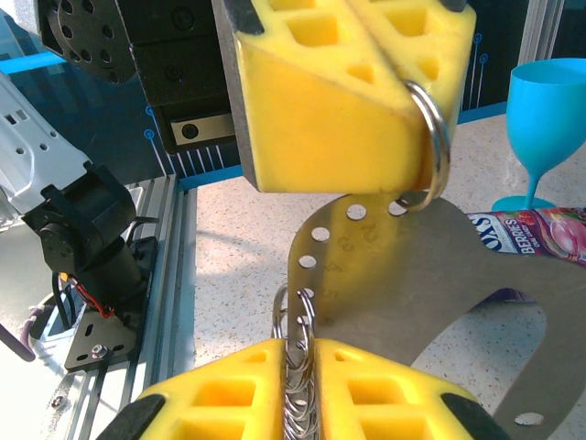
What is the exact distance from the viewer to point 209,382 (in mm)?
71

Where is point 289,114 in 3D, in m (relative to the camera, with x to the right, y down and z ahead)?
(-0.001, -0.020, 0.065)

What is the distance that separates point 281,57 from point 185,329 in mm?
360

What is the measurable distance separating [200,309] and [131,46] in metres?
0.321

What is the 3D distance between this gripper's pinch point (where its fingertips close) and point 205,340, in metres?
0.284

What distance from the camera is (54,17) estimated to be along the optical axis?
19.7 cm

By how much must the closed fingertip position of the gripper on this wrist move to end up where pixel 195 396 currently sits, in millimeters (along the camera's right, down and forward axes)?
(-20, -3, -27)

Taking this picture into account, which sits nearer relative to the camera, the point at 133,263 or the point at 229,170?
the point at 133,263

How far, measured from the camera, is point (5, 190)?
31.1 cm

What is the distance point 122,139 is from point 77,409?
46.5 centimetres

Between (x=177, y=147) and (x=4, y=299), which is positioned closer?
(x=177, y=147)

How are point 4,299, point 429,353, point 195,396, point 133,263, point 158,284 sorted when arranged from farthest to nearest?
point 4,299
point 158,284
point 133,263
point 429,353
point 195,396

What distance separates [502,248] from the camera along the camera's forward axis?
34.9 centimetres

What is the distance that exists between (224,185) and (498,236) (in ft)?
1.387

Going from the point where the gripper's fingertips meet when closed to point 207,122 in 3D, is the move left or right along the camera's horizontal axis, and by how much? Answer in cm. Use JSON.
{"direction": "left", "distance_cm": 3.3}

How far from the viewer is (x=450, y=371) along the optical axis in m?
0.287

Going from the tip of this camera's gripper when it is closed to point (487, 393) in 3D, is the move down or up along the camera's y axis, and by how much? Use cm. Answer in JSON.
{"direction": "down", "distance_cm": 9.4}

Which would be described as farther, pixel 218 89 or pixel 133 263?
pixel 133 263

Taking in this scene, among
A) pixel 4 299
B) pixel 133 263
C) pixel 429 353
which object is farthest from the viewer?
pixel 4 299

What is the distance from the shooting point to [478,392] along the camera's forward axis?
27.0 centimetres

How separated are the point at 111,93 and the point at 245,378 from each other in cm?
64.5

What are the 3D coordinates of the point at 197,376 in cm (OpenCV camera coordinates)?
(-1.9, 3.0, 7.1)

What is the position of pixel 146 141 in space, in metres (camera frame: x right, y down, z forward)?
(-0.268, -0.148, 0.645)

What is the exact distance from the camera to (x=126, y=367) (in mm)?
340

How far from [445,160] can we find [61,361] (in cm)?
42.1

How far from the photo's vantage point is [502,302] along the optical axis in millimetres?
333

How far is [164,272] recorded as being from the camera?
1.468 ft
